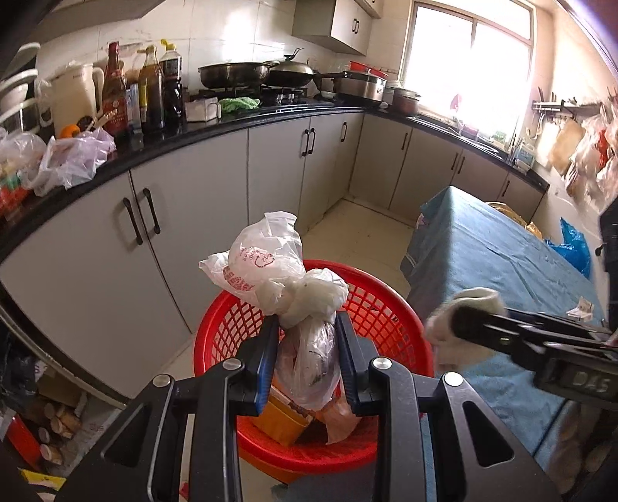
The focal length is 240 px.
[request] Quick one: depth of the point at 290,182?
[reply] around 101.5 cm
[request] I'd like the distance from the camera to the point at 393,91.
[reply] around 147.4 cm
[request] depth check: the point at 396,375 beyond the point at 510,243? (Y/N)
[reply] N
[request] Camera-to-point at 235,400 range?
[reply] around 6.4 cm
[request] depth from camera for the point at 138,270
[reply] around 49.9 cm
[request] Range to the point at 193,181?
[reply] around 55.5 cm
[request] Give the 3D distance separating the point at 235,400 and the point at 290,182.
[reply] around 102.4 cm
